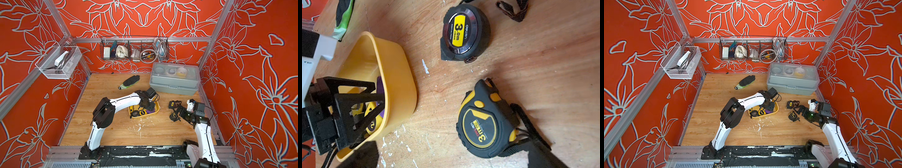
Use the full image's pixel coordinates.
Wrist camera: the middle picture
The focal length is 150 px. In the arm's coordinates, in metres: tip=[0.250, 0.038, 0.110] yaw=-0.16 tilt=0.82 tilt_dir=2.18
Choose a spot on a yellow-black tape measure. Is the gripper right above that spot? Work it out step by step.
Yellow-black tape measure: at (484, 119)
Going straight down, the gripper lands at: (495, 126)
Gap right in the picture ~ -0.012 m
Gap up in the picture ~ 0.003 m
Picture right, in the arm's axes = (cos(yaw), sin(yaw)) = (cos(-0.16), sin(-0.16)) = (0.987, -0.159)
Picture up, in the arm's axes = (-sin(yaw), cos(yaw)) = (0.159, 0.987)
Move = gap right * picture right + gap up * picture up = -0.012 * (0.987, -0.159) + 0.003 * (0.159, 0.987) = (-0.011, 0.005) m
Target = tip + move = (0.250, 0.038) + (-0.011, 0.005) = (0.239, 0.043) m
Length of the move = sqrt((-0.011)**2 + 0.005**2) = 0.012 m
Lined up (within 0.02 m)? 0.012 < 0.02, so yes
